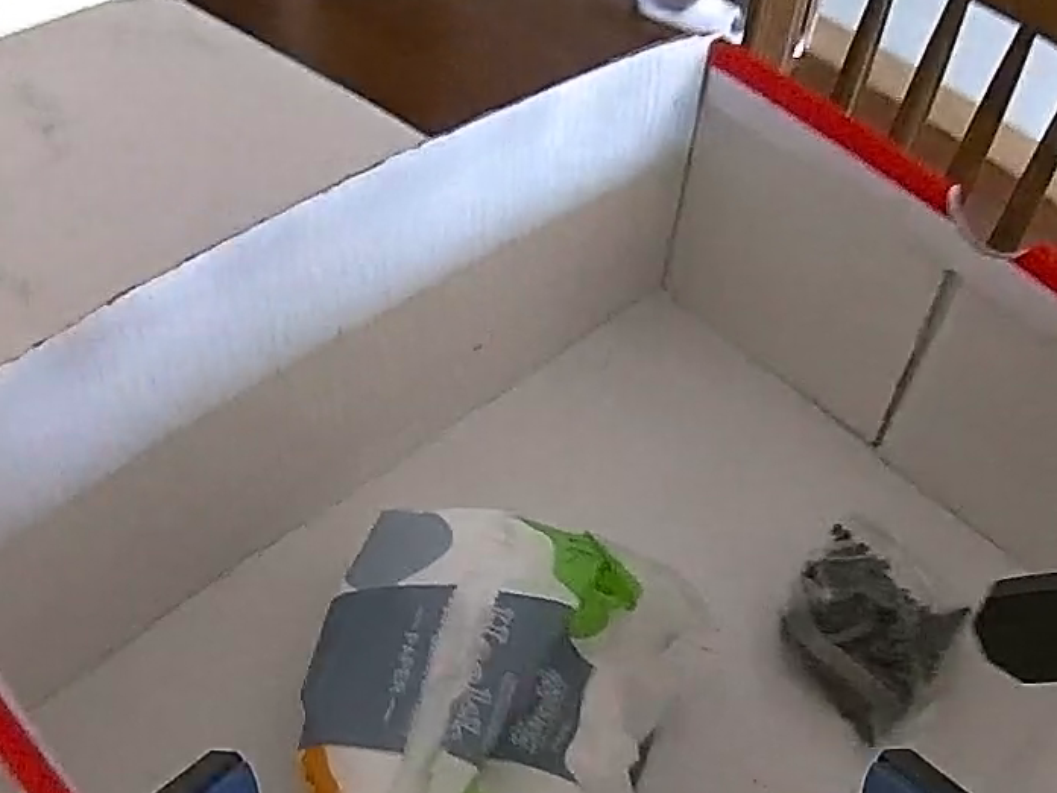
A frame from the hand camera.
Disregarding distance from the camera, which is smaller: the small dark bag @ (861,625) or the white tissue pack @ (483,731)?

The small dark bag.

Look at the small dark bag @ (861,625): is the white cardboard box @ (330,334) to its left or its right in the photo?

Left.

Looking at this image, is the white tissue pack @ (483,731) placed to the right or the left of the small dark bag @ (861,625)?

Left.

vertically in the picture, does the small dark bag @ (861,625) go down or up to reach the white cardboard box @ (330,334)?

Up.

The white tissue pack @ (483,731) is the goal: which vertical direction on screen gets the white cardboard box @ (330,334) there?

Down.

